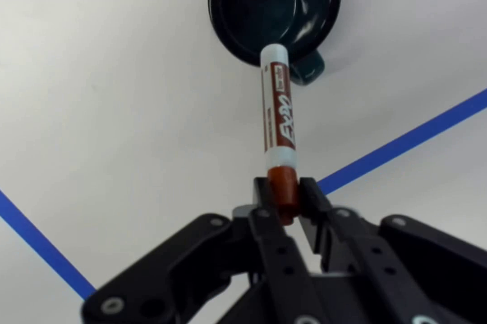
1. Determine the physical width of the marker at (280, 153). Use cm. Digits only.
1.6
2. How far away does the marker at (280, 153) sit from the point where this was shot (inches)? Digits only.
6.8
